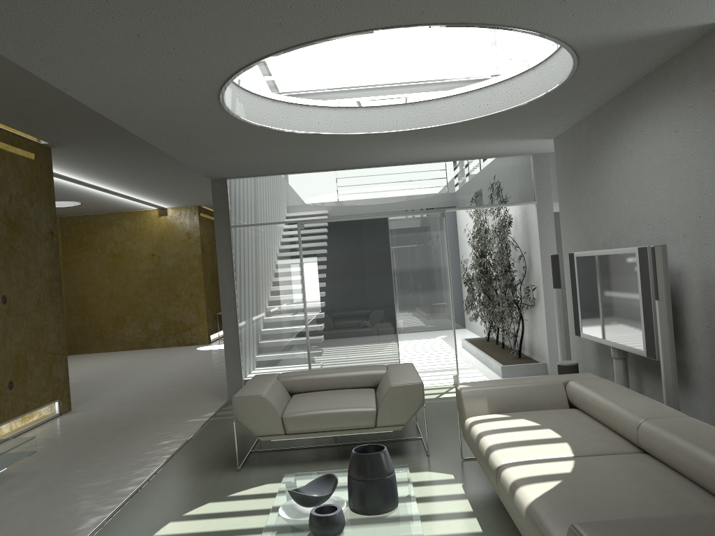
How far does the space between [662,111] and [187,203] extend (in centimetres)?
1154

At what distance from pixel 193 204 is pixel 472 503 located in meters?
11.9

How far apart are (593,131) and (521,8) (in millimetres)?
2742

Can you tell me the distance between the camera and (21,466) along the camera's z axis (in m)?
5.36

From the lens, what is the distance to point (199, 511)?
3.98 m

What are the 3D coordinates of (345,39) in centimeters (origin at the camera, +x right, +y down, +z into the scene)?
(-8, -149, 405)

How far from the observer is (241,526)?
3673 millimetres

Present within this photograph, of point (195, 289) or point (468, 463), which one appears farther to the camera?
point (195, 289)

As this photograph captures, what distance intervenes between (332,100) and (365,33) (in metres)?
2.25

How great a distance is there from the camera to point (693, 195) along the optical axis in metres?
3.98

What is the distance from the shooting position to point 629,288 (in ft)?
14.8

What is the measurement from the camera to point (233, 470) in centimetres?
477

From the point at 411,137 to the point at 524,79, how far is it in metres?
1.33

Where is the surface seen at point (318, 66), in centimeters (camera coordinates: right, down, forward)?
(-29, -148, 453)

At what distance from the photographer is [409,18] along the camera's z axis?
311cm

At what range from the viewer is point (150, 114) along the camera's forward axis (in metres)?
4.47

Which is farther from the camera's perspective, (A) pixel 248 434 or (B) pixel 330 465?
(A) pixel 248 434

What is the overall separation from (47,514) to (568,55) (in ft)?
15.4

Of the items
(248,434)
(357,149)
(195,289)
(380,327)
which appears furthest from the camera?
(195,289)

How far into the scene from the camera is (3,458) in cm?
467

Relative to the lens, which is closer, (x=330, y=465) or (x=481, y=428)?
(x=481, y=428)

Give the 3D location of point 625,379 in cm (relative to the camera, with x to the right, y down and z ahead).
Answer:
(212, 88, 491)

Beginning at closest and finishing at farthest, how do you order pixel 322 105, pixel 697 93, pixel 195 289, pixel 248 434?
pixel 697 93 < pixel 322 105 < pixel 248 434 < pixel 195 289
